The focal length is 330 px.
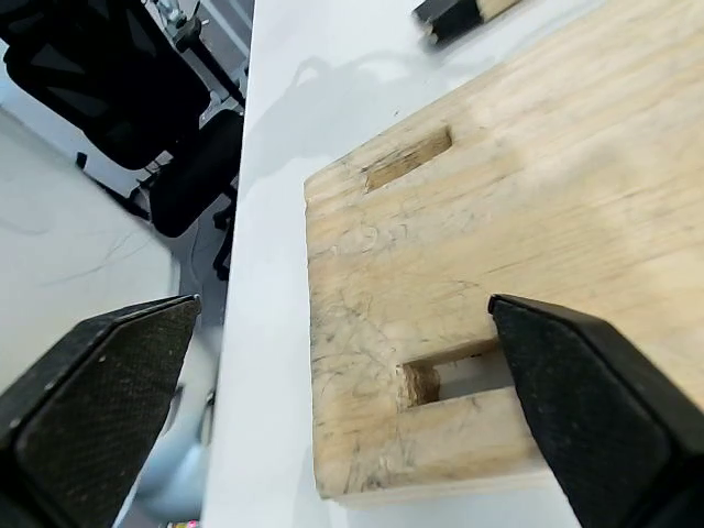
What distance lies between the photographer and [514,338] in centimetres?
8.4

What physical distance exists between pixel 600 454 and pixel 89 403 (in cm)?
10.6

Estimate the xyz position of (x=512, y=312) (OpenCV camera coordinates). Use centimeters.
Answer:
(4.1, 0.7, 8.3)

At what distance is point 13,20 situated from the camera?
883mm

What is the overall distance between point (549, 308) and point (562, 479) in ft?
0.116

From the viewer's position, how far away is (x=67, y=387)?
6.6 cm

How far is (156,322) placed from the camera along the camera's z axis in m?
0.073

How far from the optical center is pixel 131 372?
0.071m

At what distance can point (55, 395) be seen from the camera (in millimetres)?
64

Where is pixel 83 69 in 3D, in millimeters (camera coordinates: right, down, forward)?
(-825, -676, 1036)

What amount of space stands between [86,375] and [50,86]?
1.434 metres

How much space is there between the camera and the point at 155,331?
0.242 ft

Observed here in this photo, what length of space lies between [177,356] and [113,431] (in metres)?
0.019

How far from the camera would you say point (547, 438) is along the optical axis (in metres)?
0.072

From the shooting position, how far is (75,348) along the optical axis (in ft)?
0.222

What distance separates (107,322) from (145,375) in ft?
0.044

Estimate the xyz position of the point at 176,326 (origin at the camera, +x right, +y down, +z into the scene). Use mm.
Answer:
(-41, 10, 81)

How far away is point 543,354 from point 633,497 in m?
0.033
